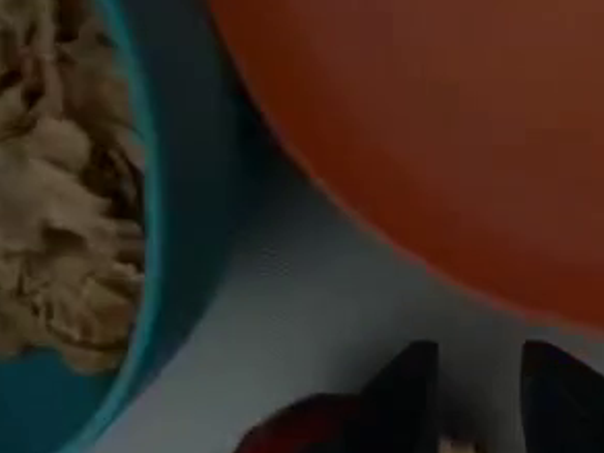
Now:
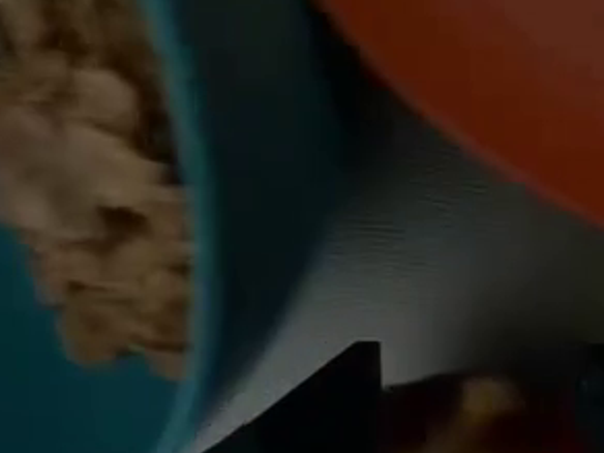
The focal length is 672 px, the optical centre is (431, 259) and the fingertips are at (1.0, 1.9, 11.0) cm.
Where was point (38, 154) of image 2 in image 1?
out of view
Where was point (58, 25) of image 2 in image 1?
[16, 67]
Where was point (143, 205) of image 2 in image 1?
[84, 229]
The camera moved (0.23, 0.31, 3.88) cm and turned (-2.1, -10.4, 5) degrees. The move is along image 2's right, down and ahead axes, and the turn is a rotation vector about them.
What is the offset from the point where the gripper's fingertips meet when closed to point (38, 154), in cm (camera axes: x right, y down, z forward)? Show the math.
Same point in image 1: out of view, so can't triangulate
Depth by eye ≈ 12.6 cm
Right of the camera = (x − centre x) × depth / focal length = (38 − 431) × 12.6 / 672 = -7.4 cm
Down from the camera = (y − centre y) × depth / focal length = (154 − 259) × 12.6 / 672 = -2.0 cm
Offset = (right, down, depth) − fingertips = (-7.4, -2.0, 12.6) − (1.0, 1.9, 11.0) = (-8.4, -3.9, 1.6) cm
Is that point where the fingertips would close? no
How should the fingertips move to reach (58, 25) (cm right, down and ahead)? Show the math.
Same point in image 1: (16, 67)
Lens distortion: small
With the camera's turn undone = (16, 67) rotated by (2.1, 10.4, -5) degrees = (152, 88)
Disparity in x = 152 − 58 = 94 px
Pixels from centre = 152 − 431 = -279 px
Depth = (focal length × move right − pixels from centre × move ahead) / disparity = (672 × 0.23 − (-279) × 3.88) / 94 = (154.56 − (-1082.52)) / 94 = 1237.08 / 94 = 13.2 cm
Right of the camera = (x − centre x) × depth / focal length = (58 − 431) × 13.2 / 672 = -7.3 cm
Down from the camera = (y − centre y) × depth / focal length = (25 − 259) × 13.2 / 672 = -4.6 cm
Offset = (right, down, depth) − fingertips = (-7.3, -4.6, 13.2) − (1.0, 1.9, 11.0) = (-8.3, -6.5, 2.2) cm
Is that point where the fingertips would close? no
